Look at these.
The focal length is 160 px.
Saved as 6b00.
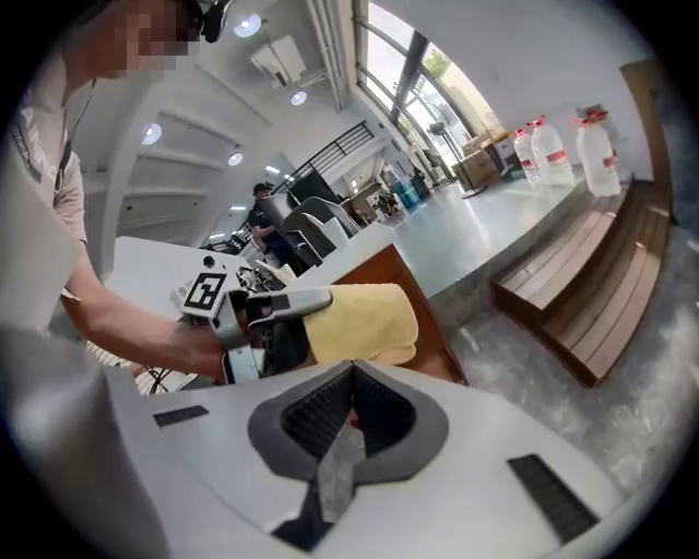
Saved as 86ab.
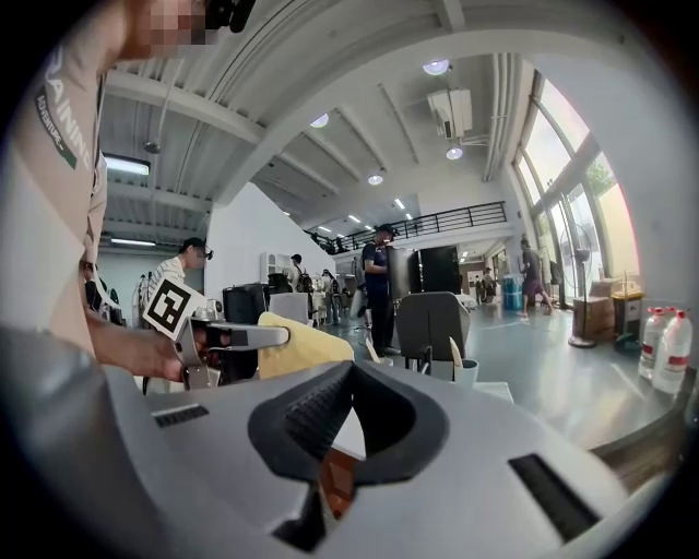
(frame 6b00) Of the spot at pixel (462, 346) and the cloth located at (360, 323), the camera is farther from the spot at pixel (462, 346).
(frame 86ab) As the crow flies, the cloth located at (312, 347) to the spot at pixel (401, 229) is 6629 mm.
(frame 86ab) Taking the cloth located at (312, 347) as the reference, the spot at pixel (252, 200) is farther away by 2906 mm.
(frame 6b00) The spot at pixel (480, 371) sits 598 mm from the camera.
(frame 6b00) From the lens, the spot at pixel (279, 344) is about 195 mm away.
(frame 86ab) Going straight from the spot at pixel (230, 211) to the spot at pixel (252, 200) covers 744 mm.
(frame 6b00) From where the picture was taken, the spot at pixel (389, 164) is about 5317 mm away.
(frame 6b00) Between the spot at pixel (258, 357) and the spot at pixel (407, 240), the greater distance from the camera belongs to the spot at pixel (407, 240).
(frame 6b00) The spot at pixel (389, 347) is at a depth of 208 mm.
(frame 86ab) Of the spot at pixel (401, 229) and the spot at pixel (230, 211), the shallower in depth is the spot at pixel (230, 211).
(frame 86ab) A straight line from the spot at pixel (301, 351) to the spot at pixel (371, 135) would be 6320 mm long.
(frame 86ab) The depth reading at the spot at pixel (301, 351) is 216 mm.
